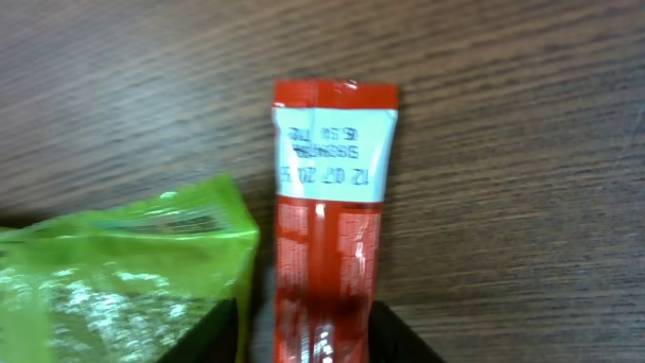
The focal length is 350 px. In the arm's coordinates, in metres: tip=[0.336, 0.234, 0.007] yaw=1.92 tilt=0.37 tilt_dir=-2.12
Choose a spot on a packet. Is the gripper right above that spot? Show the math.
Packet: at (334, 116)
Going straight down, the gripper lands at: (305, 308)
Offset right in the picture ≈ 0.007 m
Offset up in the picture ≈ 0.054 m
Picture right, in the arm's axes = (cos(yaw), sin(yaw)) = (cos(1.92), sin(1.92)) = (-0.342, 0.940)
Picture up, in the arm's axes = (-sin(yaw), cos(yaw)) = (-0.940, -0.342)
Move = offset right · picture right + offset up · picture up = 0.007 · (-0.342, 0.940) + 0.054 · (-0.940, -0.342) = (-0.053, -0.012) m
New position = tip + move = (0.336, 0.234) + (-0.053, -0.012) = (0.283, 0.222) m
Length of the move = √((-0.053)² + (-0.012)²) = 0.054 m
Lined up (within 0.02 m)? 0.054 ≥ 0.02, so no
